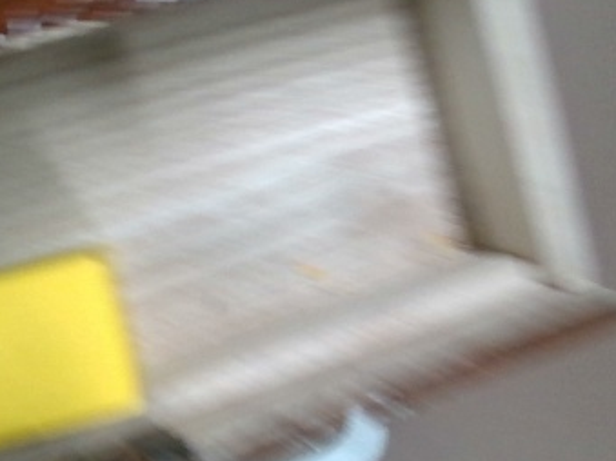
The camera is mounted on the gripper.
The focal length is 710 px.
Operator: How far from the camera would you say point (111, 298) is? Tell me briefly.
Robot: 20.9 cm.
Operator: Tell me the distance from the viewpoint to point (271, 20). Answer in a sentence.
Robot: It's 26.1 cm away.
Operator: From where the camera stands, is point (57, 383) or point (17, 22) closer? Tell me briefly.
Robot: Should be point (17, 22).
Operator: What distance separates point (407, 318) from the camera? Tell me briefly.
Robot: About 24.3 cm from the camera.
